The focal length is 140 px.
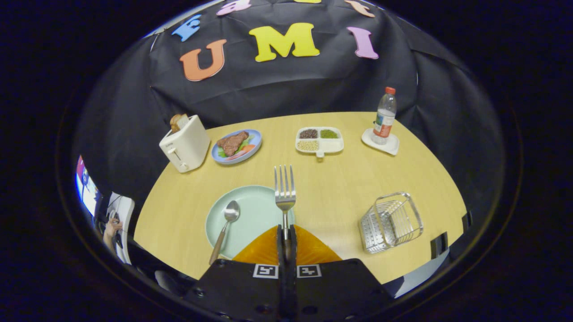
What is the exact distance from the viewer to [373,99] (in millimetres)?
723

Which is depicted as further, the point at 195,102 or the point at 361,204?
the point at 195,102

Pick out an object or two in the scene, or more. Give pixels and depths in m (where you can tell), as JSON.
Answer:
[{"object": "silver metal fork", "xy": [285, 192]}, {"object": "pale green round plate", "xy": [255, 201], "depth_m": 0.322}, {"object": "wooden-handled spoon", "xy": [225, 228], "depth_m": 0.258}, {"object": "silver wire cutlery holder", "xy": [391, 221]}]

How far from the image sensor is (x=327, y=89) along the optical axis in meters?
0.698

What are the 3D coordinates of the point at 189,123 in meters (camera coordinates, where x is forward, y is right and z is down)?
(0.388, -0.350, -0.165)

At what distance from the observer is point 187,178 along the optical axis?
0.420m

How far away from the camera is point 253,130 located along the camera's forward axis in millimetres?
561

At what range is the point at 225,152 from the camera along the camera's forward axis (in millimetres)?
474

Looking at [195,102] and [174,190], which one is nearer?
[174,190]

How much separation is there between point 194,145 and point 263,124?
354mm

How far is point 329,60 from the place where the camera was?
0.560 meters

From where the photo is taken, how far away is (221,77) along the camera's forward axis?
590 millimetres

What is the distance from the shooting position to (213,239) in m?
0.234

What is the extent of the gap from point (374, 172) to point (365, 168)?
0.107 feet

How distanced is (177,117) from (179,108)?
47.9 cm

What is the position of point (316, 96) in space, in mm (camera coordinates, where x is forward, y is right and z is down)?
(732, 151, -453)

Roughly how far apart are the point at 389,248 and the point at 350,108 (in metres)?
0.865

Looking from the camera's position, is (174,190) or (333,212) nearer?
(333,212)
